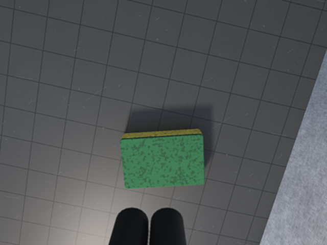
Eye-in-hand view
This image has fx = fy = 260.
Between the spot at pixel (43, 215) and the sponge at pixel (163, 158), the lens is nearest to the sponge at pixel (163, 158).
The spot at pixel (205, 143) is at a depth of 39 cm.
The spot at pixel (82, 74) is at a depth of 37 cm.
